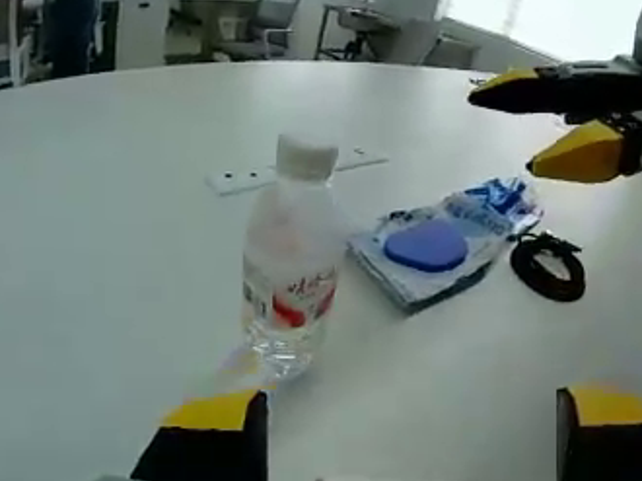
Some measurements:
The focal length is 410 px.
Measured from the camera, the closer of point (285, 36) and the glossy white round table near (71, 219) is the glossy white round table near (71, 219).
